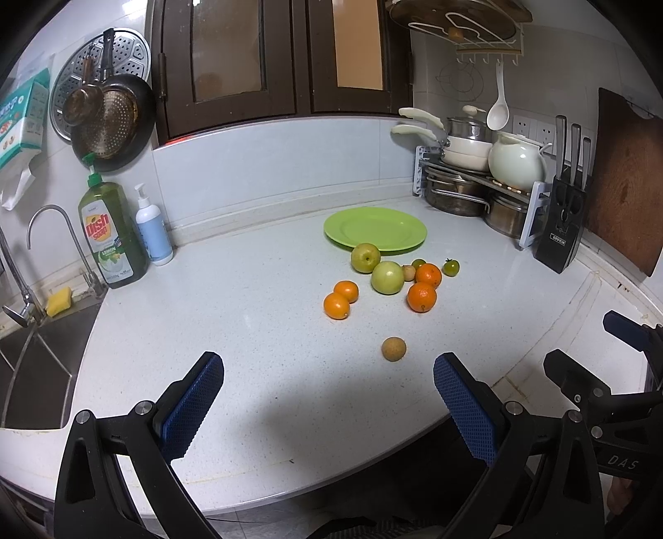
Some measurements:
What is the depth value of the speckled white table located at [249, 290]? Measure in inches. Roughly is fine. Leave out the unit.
16
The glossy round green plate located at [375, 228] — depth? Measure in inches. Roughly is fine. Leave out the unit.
22
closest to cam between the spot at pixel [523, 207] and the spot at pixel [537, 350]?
spot at pixel [537, 350]
